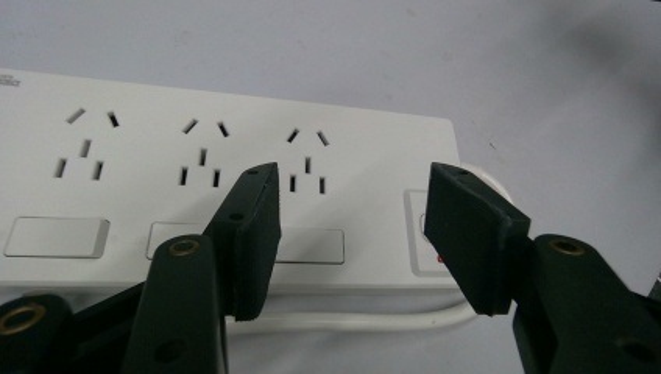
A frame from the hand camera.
the surface at (557, 158) to the surface at (261, 246) straight line = 210 millimetres
the surface at (61, 114) depth (from camera) = 134 millimetres
the surface at (261, 246) or the surface at (27, 228) farther away = the surface at (27, 228)
the surface at (557, 158) camera range = 213 millimetres
the surface at (499, 136) depth = 209 millimetres
camera distance the surface at (585, 178) minus the surface at (7, 200) = 93 millimetres
point-to-point distance the surface at (61, 114)–the surface at (7, 200) = 38 millimetres
